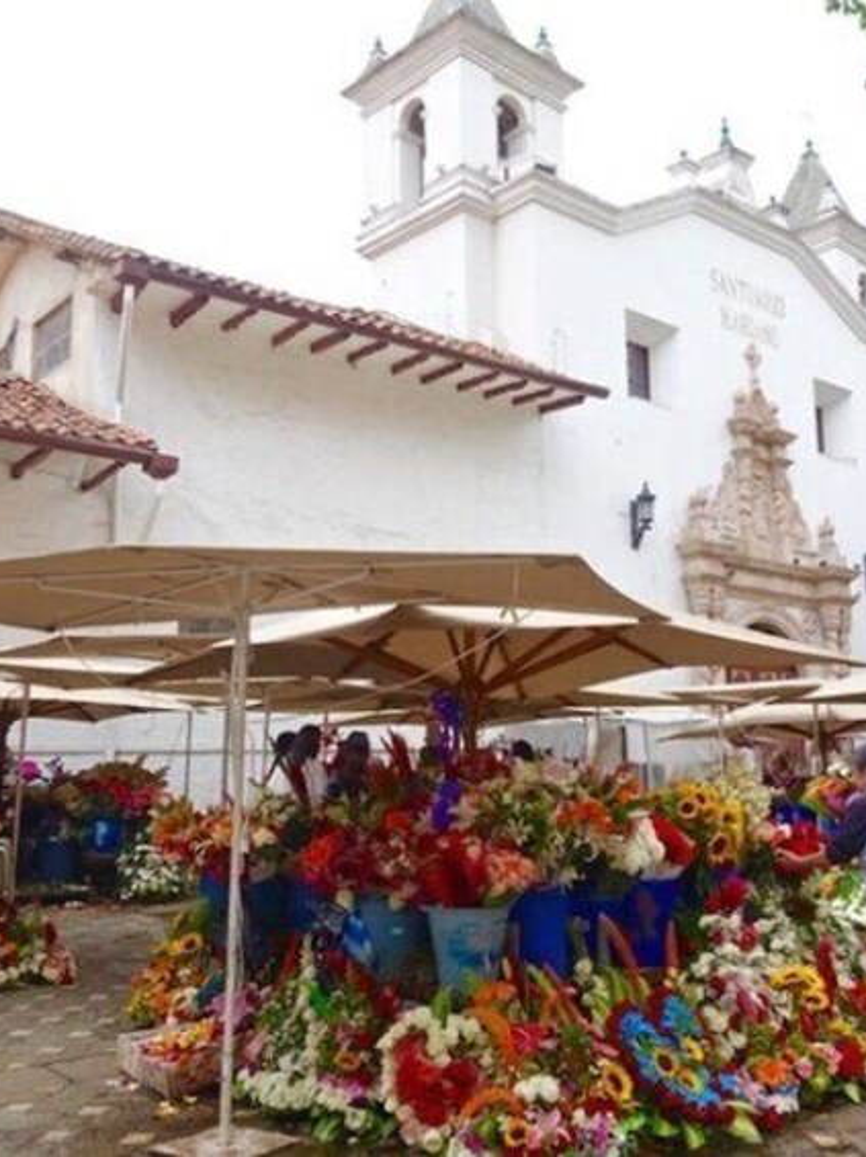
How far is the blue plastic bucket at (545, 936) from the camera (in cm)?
506.6
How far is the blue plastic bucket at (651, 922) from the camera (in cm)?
540.2
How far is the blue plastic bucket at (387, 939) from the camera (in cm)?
514.8
